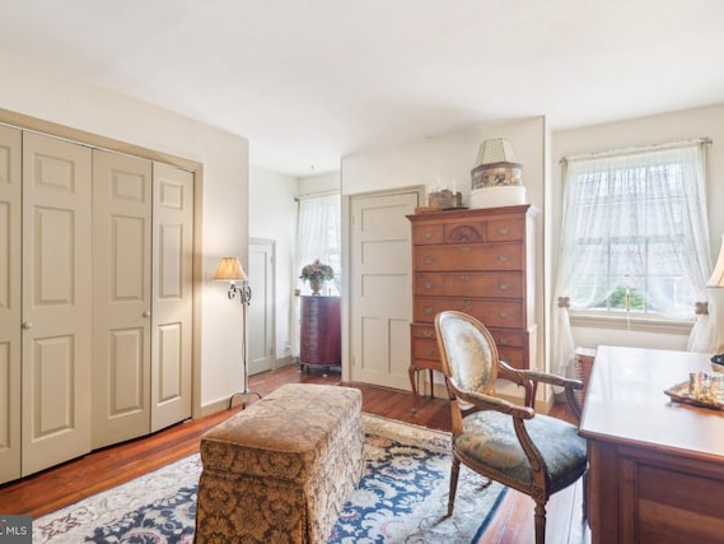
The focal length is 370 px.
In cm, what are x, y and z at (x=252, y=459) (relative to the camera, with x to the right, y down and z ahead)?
(-48, 82, 161)

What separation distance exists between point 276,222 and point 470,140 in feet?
8.73

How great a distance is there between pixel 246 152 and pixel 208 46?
1542 millimetres

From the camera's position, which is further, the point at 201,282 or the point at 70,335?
the point at 201,282

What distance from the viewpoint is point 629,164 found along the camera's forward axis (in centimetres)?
337

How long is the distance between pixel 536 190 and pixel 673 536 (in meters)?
2.83

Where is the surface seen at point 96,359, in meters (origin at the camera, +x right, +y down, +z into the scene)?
(-1.89, 0.62, 2.59)

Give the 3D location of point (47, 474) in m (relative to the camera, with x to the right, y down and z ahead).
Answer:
(-2.00, 1.29, 2.31)

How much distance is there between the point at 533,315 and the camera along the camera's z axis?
3305 mm

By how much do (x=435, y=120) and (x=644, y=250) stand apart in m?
2.16

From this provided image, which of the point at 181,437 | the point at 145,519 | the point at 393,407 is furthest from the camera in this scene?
the point at 393,407

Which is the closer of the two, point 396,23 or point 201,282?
point 396,23

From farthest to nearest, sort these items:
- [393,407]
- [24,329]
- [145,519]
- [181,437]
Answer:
[393,407] → [181,437] → [24,329] → [145,519]

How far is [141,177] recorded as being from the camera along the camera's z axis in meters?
2.83

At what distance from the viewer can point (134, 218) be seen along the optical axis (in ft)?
9.14

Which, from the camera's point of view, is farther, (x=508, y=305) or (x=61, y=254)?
(x=508, y=305)

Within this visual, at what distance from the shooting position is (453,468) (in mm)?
1937

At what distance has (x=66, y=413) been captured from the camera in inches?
96.1

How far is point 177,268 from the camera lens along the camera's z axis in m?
3.09

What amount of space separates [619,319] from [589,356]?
555mm

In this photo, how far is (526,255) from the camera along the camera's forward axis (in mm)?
2988

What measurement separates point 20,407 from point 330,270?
3.21 metres

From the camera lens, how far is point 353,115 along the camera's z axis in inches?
128
